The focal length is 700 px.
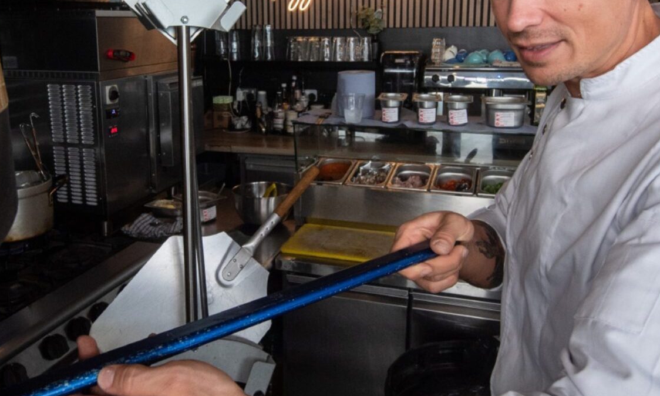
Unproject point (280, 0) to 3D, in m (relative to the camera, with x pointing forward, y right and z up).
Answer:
(6.46, -0.47, 1.82)

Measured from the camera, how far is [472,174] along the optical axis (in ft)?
10.8

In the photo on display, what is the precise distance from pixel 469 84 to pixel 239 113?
2.03 meters

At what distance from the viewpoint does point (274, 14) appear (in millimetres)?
6478

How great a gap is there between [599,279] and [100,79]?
8.55 feet

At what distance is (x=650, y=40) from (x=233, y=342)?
1057 mm

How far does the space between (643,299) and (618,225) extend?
0.33 meters

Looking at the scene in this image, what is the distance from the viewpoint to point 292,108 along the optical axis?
604 cm

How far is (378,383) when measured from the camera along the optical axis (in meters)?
3.07

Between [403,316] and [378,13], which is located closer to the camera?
[403,316]

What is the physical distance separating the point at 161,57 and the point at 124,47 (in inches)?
16.1

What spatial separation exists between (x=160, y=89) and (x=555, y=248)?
8.36 ft

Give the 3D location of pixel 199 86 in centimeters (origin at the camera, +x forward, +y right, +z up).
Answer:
(331, -63, 54)

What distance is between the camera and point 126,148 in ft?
10.9

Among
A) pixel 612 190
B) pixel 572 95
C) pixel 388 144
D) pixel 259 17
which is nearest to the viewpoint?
pixel 612 190

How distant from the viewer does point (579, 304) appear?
1311 mm

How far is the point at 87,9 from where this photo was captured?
3.22 metres

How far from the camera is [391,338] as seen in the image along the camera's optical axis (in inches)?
118

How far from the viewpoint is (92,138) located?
314 cm

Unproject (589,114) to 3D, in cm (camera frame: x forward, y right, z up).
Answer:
(154, 52, 17)

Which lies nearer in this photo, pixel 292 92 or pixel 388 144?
pixel 388 144

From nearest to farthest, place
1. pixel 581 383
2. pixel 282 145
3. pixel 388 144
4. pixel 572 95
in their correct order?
pixel 581 383 → pixel 572 95 → pixel 388 144 → pixel 282 145

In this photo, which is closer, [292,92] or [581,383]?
[581,383]
